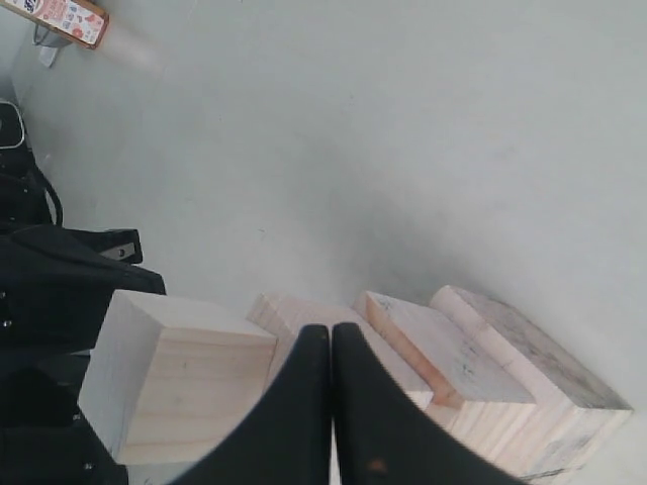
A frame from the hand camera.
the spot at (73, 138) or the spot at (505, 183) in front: spot at (505, 183)
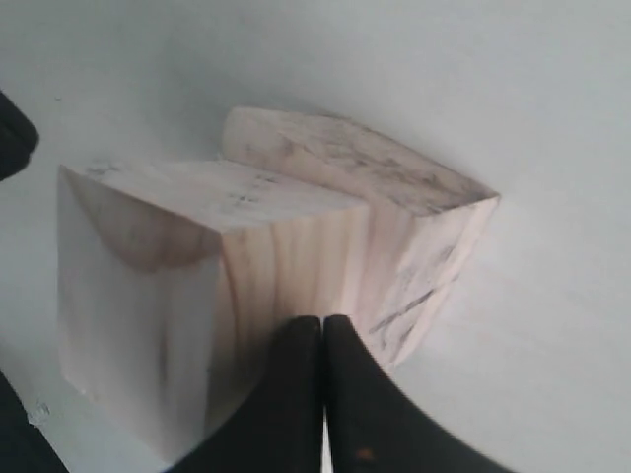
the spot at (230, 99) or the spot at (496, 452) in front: spot at (496, 452)
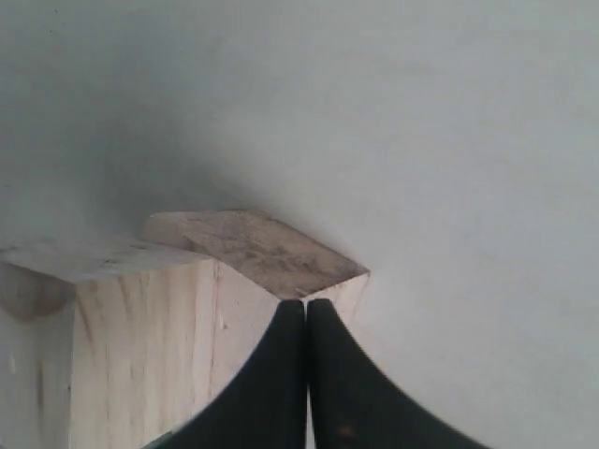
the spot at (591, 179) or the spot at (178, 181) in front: spot at (591, 179)
